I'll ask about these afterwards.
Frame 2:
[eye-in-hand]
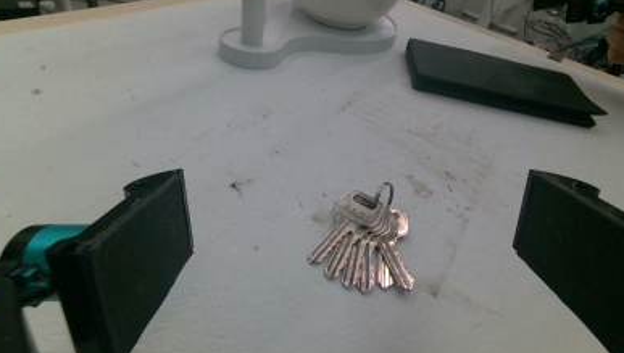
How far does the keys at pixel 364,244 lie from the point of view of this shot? 18.3 cm
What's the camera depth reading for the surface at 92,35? 30.2 cm
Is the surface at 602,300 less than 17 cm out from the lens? yep
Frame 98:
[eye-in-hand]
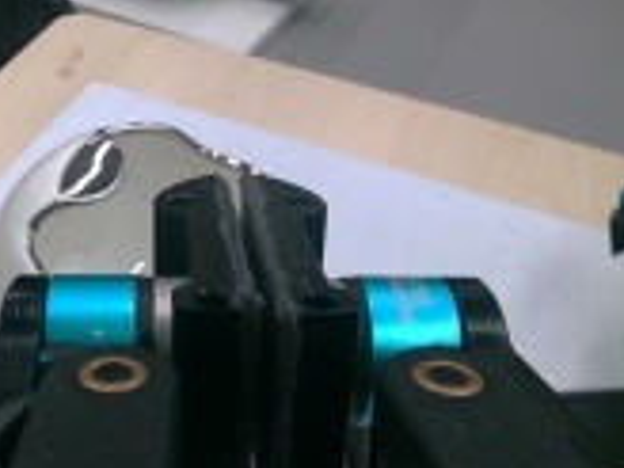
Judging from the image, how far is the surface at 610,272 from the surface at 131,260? 30.9 cm
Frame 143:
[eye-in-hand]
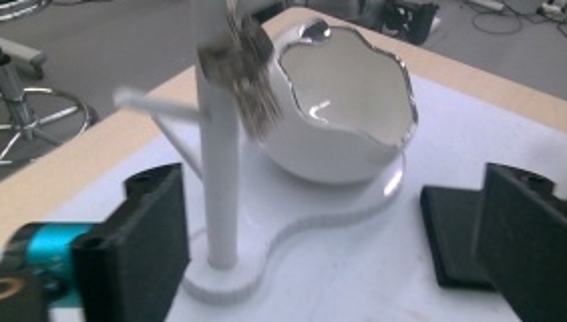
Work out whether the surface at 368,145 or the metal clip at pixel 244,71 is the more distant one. the surface at 368,145
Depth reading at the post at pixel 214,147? 22.3 cm
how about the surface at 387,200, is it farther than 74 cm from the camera nope
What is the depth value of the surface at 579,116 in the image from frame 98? 183.5 cm
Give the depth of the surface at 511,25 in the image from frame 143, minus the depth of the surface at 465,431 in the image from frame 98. 222.9 cm
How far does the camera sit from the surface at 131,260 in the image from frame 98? 29.9 cm
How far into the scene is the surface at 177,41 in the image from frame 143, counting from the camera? 185.5 cm
